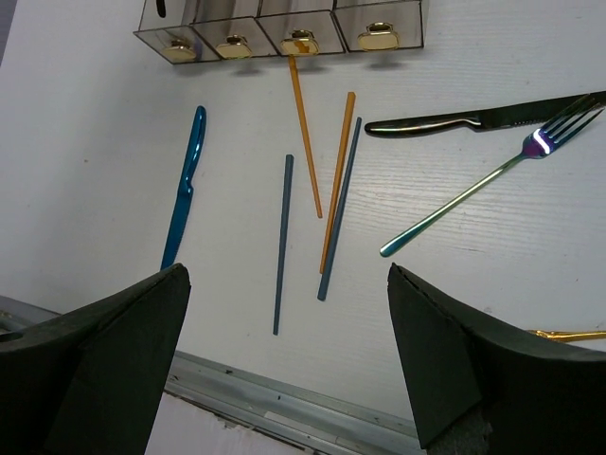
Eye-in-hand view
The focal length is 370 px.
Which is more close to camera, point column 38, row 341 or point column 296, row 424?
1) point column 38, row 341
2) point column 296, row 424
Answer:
1
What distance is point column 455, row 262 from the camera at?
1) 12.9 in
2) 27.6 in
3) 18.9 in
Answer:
1
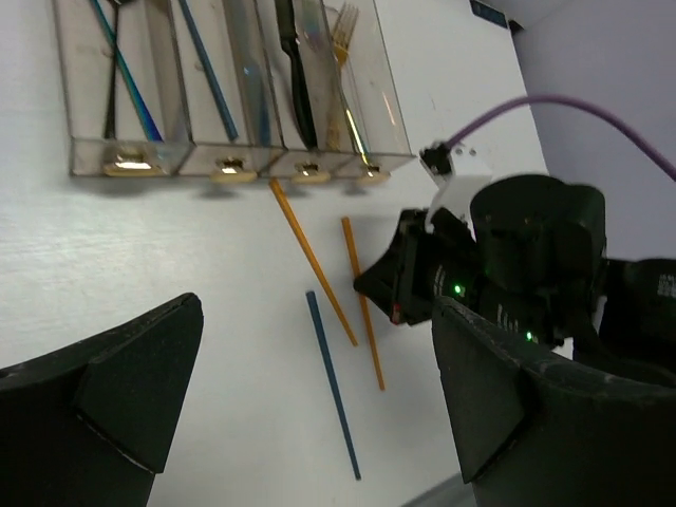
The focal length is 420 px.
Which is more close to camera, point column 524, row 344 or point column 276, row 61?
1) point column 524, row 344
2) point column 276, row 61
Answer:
1
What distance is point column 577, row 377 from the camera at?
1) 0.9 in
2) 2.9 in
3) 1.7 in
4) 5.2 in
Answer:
2
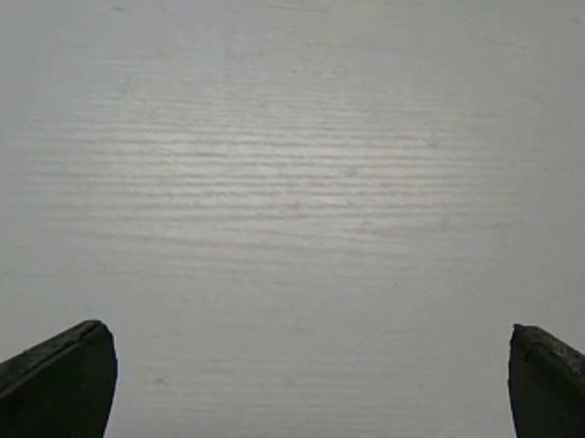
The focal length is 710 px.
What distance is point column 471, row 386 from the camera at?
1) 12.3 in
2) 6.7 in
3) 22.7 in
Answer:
1
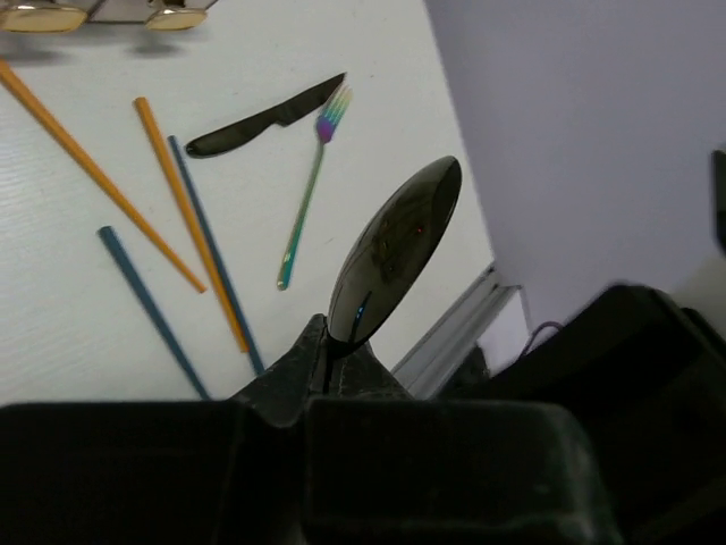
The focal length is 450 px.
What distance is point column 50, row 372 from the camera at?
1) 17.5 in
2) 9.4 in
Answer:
2
